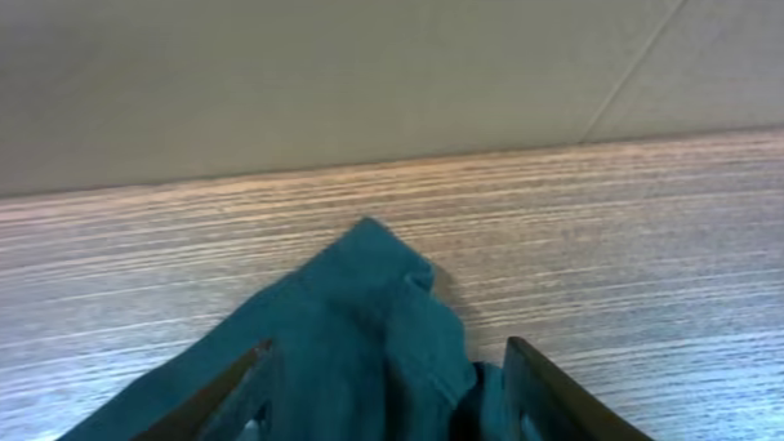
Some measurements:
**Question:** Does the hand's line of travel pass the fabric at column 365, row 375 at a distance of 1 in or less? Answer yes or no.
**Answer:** No

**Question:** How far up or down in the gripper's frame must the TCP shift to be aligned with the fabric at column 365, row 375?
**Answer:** Down by 2.1 in

